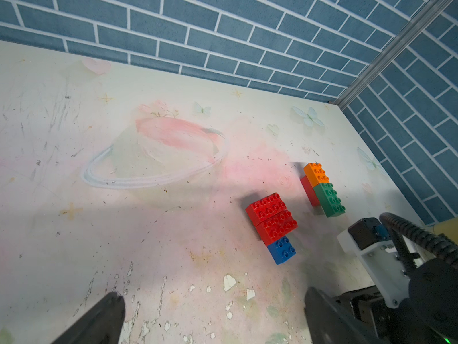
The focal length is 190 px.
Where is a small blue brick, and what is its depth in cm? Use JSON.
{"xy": [282, 251], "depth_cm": 30.1}
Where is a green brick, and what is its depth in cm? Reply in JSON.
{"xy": [326, 194], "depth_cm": 37.6}
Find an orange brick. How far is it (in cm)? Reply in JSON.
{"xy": [314, 172], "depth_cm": 39.6}
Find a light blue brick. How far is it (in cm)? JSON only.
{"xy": [203, 13], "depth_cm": 40.8}
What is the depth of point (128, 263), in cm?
24.3
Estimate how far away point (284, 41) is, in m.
0.500
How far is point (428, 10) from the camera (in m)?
0.520
